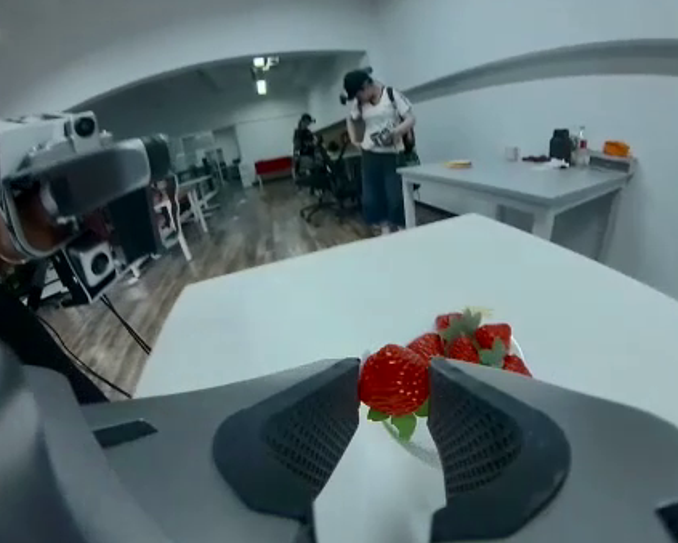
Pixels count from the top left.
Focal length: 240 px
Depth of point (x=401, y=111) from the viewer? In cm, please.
146.2 cm
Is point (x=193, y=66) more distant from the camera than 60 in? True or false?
true
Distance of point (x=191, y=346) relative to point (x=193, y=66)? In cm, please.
325.5 cm
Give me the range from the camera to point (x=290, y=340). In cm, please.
28.9 cm
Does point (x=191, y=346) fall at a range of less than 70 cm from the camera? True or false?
true
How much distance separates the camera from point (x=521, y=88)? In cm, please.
107.8 cm
